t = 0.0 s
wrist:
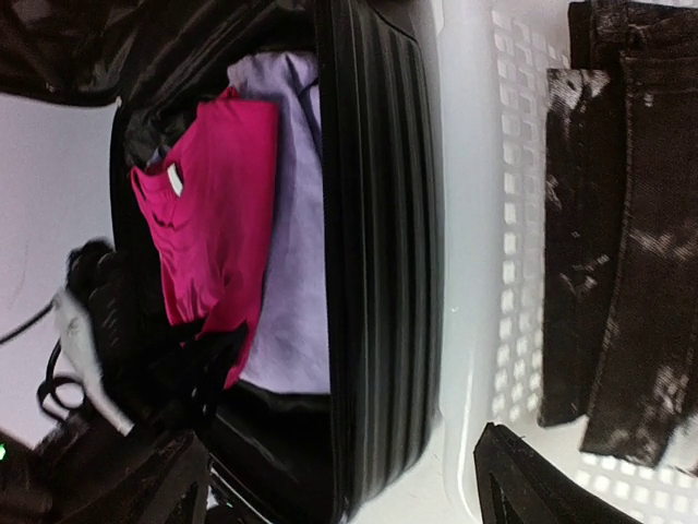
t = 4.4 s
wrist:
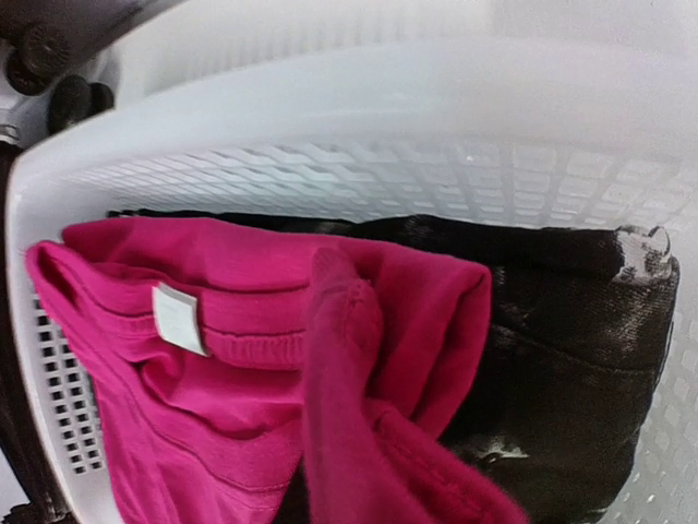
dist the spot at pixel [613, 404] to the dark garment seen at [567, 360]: 24 mm
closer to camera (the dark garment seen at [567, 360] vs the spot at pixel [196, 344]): the dark garment seen at [567, 360]
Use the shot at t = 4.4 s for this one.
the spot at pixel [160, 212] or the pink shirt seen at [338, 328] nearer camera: the pink shirt seen at [338, 328]
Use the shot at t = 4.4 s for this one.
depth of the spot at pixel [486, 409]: 115 mm
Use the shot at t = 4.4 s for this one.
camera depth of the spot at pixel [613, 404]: 92 mm
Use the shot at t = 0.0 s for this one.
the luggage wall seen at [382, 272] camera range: 171 mm
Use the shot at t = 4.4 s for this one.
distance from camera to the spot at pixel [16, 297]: 164 mm
